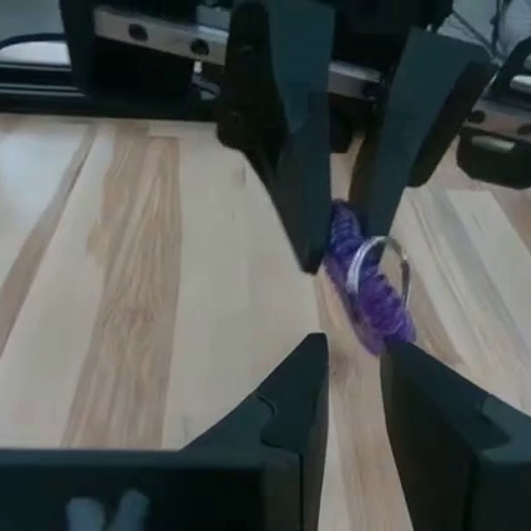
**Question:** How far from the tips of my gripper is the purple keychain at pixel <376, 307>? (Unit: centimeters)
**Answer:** about 1.1 centimeters

